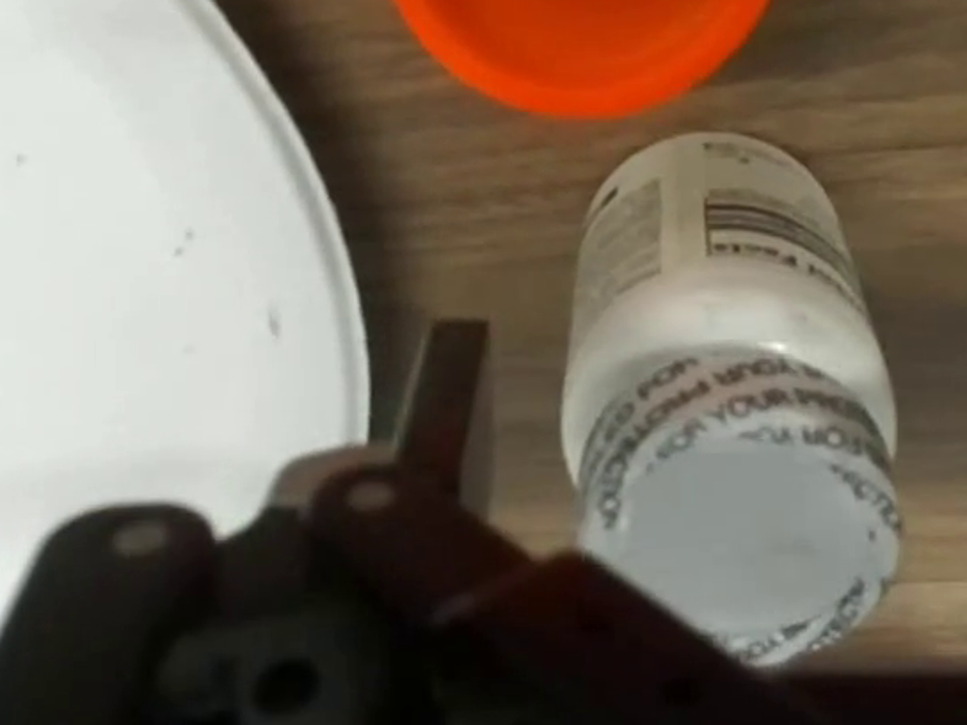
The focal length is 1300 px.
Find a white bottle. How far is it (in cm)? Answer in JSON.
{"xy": [731, 429], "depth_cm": 15.4}
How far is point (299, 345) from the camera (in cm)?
23.5
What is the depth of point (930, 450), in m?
0.25
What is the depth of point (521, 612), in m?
0.09
